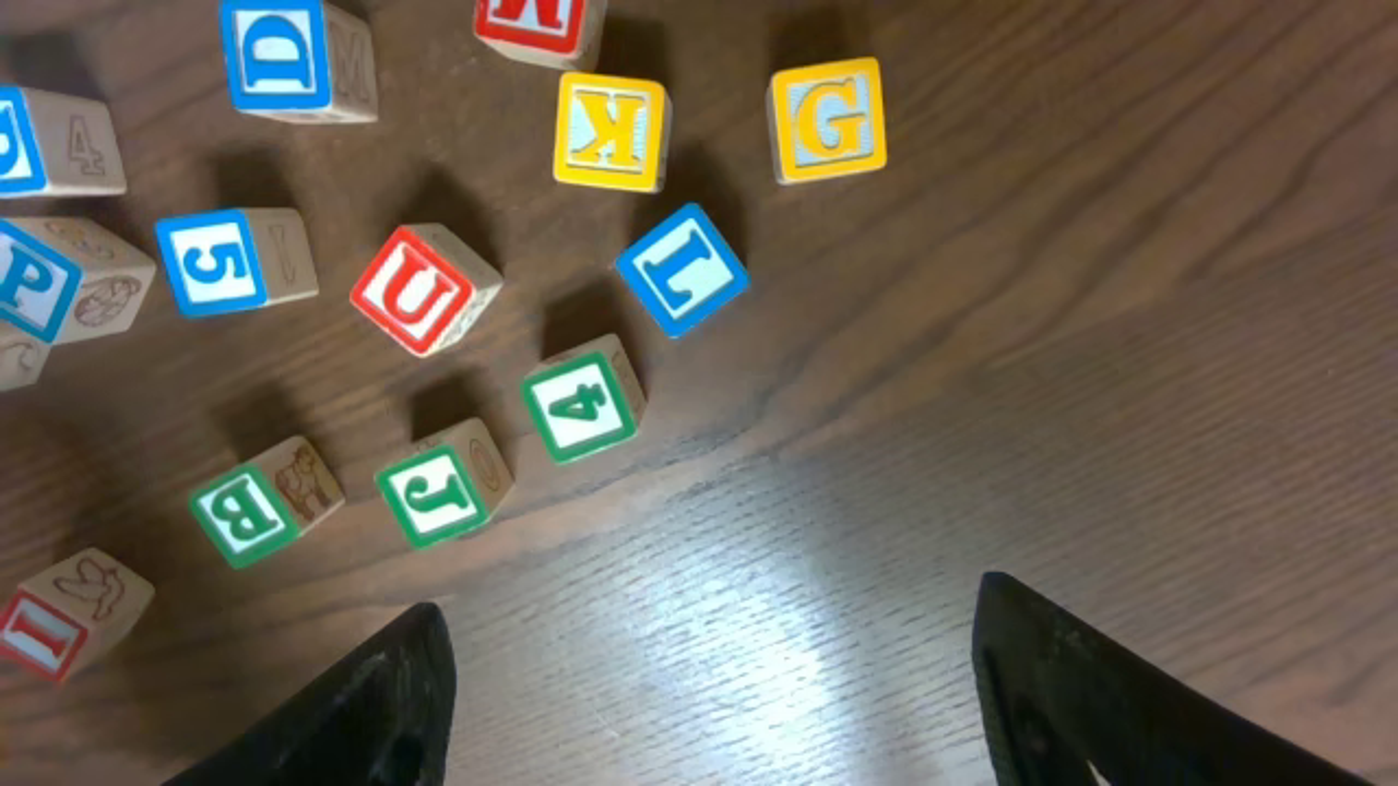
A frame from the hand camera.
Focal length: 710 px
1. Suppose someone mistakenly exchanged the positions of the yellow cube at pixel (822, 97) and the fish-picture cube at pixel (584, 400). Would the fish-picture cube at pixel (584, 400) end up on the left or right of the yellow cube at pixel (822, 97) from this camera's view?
Right.
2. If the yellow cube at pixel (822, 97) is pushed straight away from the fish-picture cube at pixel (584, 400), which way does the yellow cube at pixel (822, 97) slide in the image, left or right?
Right.
